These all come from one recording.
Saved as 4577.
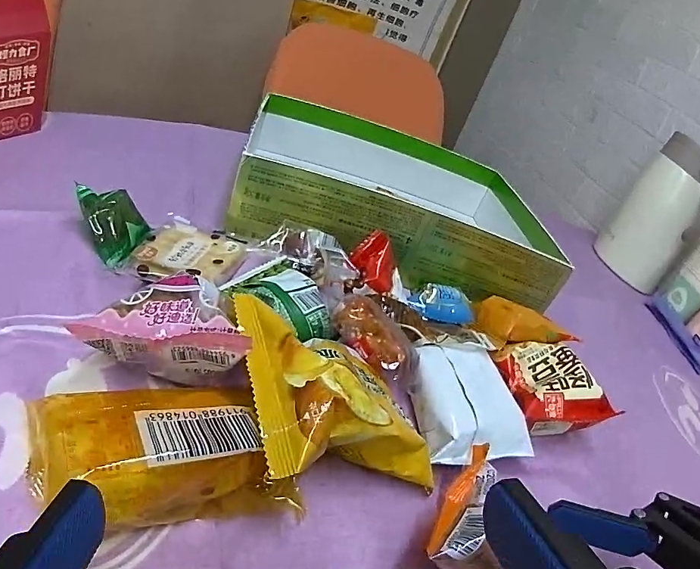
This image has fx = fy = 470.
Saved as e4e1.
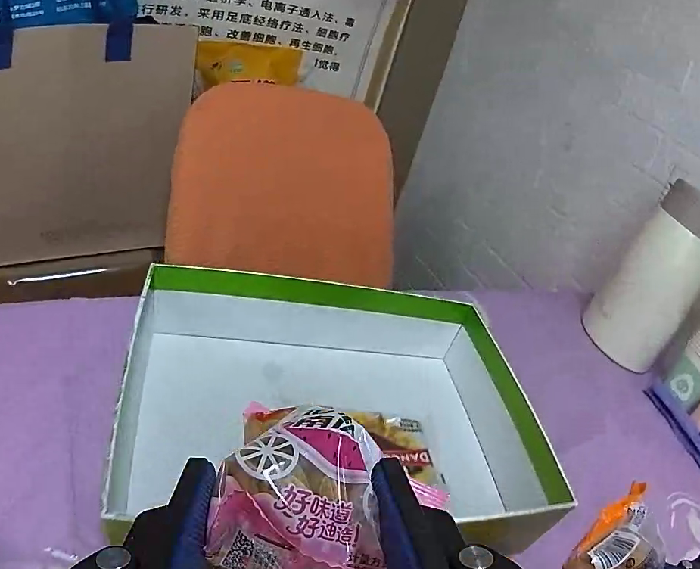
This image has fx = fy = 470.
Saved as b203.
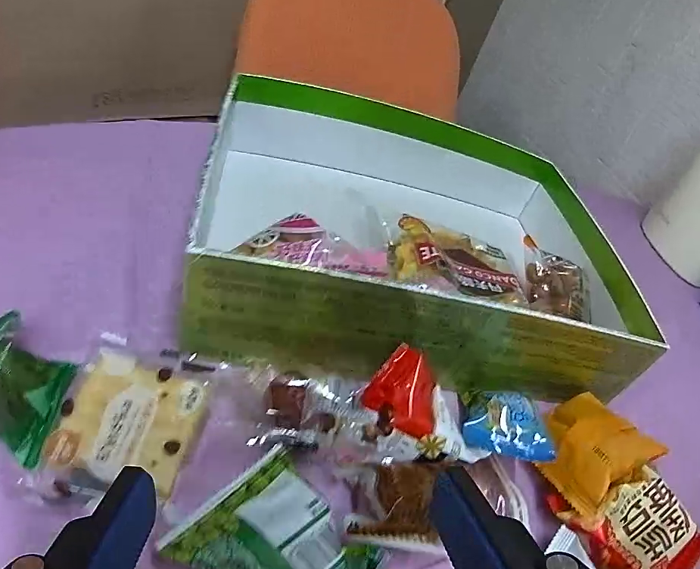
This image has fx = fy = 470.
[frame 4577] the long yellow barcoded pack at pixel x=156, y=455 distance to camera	13.7 centimetres
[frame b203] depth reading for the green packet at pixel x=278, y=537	13.6 centimetres
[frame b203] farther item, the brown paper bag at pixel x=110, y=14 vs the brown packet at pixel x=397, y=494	the brown paper bag
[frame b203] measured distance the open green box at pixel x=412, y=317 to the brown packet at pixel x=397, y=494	7.6 centimetres
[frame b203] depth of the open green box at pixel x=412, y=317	20.4 centimetres
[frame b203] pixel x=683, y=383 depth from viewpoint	35.4 centimetres
